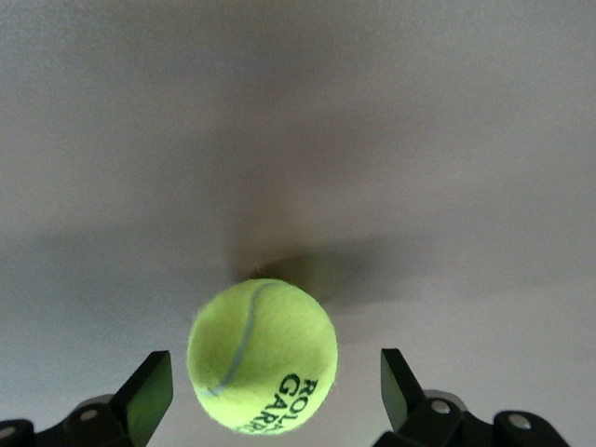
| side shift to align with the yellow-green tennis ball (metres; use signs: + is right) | -0.003 |
